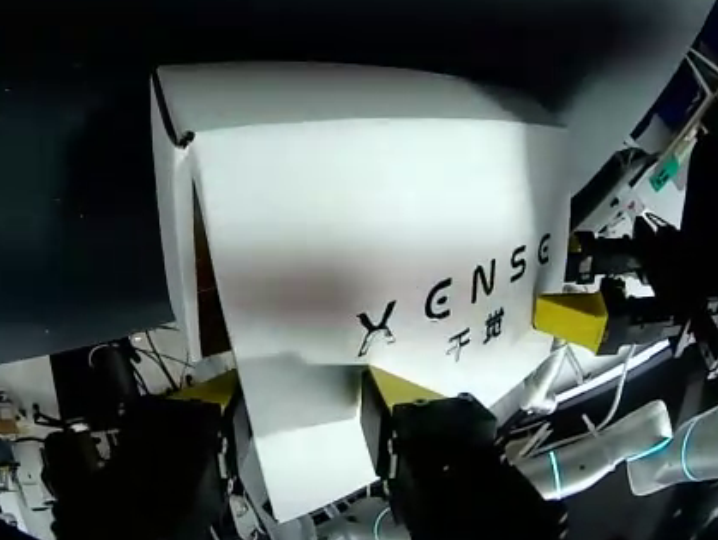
1. Taking 100 millimetres as the threshold, is the spot at pixel 547,227 beyond it from the camera? Reply YES or NO.
YES
2. Compute the depth of the spot at pixel 379,150 in camera coordinates.
93 millimetres
3. How far off is the spot at pixel 547,227 from the spot at pixel 233,455?
169 millimetres
